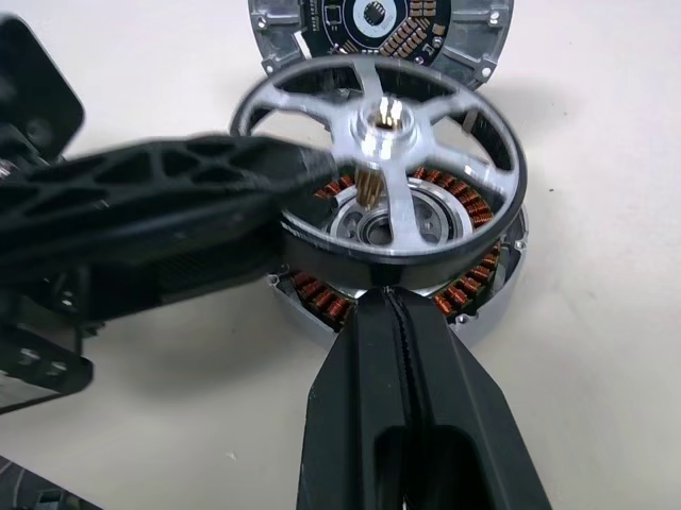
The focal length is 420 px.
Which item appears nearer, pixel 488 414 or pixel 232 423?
pixel 488 414

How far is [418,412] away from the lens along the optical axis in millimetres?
60

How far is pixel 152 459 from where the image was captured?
0.143 meters

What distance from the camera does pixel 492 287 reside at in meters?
0.136

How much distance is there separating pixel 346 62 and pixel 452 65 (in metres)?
0.045

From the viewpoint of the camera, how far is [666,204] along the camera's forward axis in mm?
160

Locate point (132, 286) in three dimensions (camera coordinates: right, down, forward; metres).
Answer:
(-0.045, 0.007, 0.094)

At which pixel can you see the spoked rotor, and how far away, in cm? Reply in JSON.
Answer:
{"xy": [381, 175], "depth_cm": 10.2}

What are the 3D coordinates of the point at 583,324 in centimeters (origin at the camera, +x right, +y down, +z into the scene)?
(8.4, 2.3, 14.0)

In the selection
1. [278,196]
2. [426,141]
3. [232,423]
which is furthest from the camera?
[232,423]

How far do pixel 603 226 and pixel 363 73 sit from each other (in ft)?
0.356

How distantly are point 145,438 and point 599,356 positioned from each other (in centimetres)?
15.6

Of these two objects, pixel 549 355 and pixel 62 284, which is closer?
pixel 62 284

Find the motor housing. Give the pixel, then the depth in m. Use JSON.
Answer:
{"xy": [410, 279], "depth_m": 0.095}

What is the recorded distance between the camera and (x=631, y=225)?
0.517ft

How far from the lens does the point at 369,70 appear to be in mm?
134

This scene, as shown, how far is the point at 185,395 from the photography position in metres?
0.153

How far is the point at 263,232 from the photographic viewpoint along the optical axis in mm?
93

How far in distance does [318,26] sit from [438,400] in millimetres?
145
